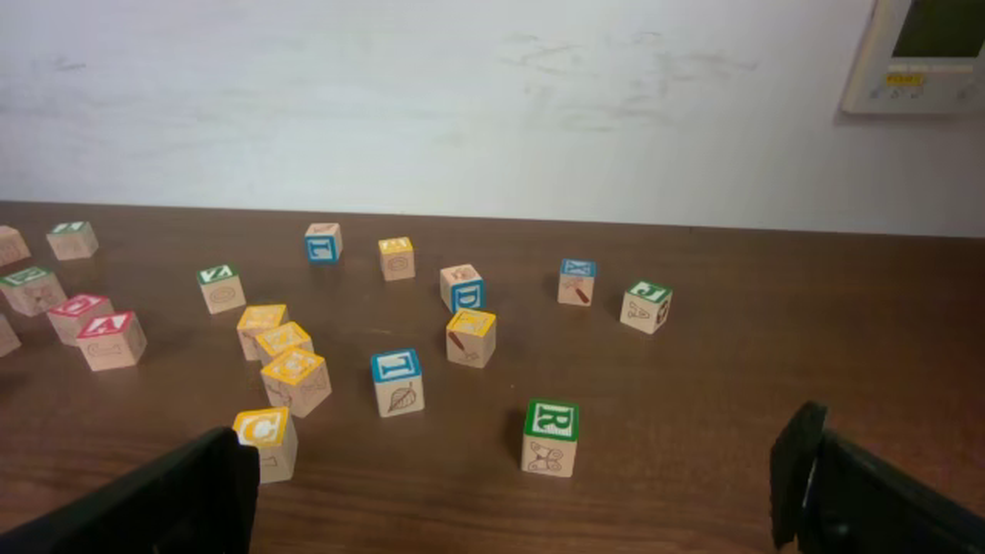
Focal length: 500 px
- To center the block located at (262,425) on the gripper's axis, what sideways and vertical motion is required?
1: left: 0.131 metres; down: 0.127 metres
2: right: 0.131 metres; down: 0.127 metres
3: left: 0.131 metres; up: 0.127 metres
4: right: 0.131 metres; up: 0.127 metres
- 1: left: 0.131 metres; down: 0.127 metres
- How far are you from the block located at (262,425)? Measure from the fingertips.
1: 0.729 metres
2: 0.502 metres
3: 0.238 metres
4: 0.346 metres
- 3: 0.238 metres
